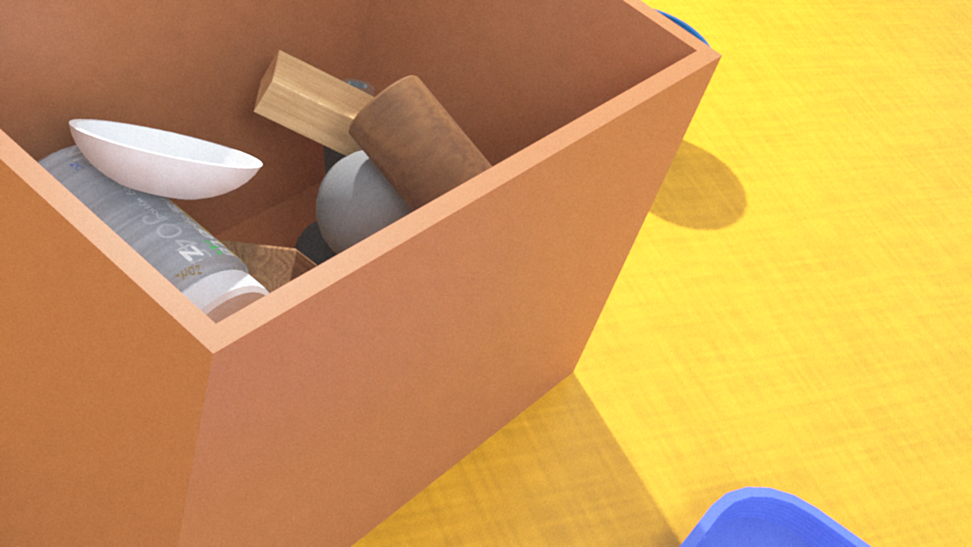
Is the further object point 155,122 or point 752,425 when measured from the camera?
point 752,425

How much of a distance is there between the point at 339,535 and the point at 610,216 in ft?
0.629

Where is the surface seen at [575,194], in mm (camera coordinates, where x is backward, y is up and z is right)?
(-558, 33, 38)

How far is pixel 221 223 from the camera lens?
73.5 cm

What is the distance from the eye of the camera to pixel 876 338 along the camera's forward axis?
2.731ft

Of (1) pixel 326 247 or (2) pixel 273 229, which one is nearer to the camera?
(1) pixel 326 247

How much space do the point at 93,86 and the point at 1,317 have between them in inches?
5.62

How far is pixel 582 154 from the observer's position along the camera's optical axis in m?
0.534

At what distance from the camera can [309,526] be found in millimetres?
558

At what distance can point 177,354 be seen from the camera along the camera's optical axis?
1.339 ft

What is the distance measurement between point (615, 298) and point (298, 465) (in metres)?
0.331

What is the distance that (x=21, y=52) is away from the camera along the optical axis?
53.4 centimetres

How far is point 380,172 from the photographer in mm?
603

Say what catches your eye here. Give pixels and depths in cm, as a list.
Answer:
- block (310, 102): 62.2 cm

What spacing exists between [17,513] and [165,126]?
0.198 meters

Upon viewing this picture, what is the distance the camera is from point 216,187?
53.1 cm

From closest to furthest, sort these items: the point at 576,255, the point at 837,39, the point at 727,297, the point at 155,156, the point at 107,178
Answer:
1. the point at 155,156
2. the point at 107,178
3. the point at 576,255
4. the point at 727,297
5. the point at 837,39

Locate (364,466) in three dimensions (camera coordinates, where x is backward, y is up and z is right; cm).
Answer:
(-56.6, -8.3, -5.2)
